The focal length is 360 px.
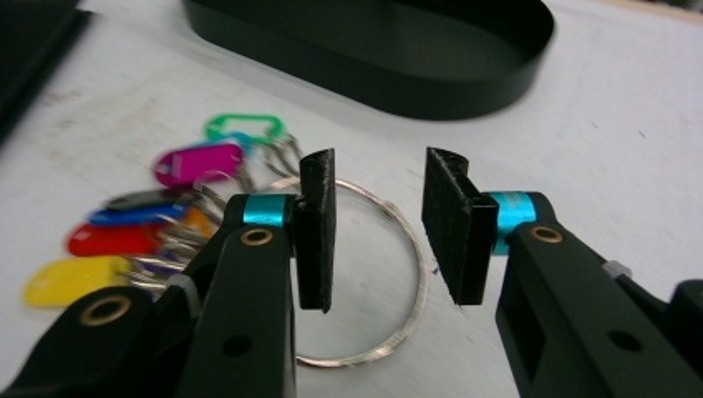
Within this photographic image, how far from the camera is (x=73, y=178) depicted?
7.51 inches

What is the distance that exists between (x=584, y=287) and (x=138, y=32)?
34.0cm

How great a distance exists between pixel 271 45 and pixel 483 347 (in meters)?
0.21

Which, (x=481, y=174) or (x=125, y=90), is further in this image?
(x=125, y=90)

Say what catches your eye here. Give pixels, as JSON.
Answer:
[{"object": "ring", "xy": [390, 274]}]

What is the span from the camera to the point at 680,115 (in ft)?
0.72

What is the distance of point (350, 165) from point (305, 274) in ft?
0.38

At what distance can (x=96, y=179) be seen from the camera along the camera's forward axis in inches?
7.47

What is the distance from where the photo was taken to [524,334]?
69mm

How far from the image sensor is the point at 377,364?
0.13 metres

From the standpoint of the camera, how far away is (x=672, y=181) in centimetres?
18.8

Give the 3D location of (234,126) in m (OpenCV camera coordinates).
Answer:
(-0.068, -0.042, 0.210)

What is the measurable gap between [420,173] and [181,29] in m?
0.23

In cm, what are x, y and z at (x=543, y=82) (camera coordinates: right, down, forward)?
(12.9, -7.8, 24.1)

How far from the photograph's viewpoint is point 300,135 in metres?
0.21

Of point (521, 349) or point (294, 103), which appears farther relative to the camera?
point (294, 103)

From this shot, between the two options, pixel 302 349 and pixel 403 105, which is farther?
pixel 403 105

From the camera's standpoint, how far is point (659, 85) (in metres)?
0.24
